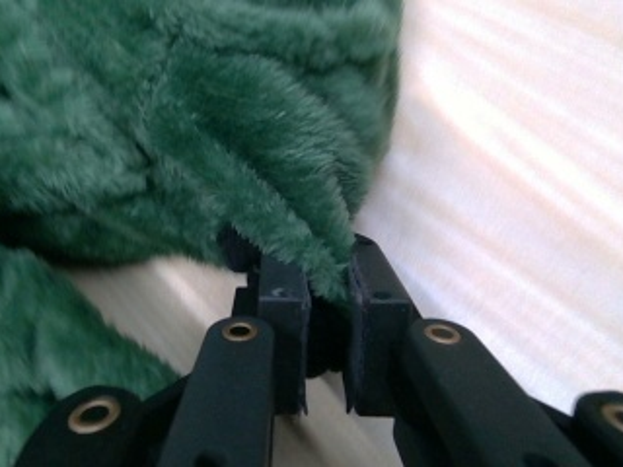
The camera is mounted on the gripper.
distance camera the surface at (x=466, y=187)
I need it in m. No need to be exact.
0.14

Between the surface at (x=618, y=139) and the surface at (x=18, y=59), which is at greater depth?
surface at (x=618, y=139)

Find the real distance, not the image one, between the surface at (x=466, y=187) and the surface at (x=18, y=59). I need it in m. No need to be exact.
0.12

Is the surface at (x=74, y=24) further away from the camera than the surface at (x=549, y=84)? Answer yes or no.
No.

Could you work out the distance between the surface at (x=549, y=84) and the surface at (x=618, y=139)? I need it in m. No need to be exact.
0.03

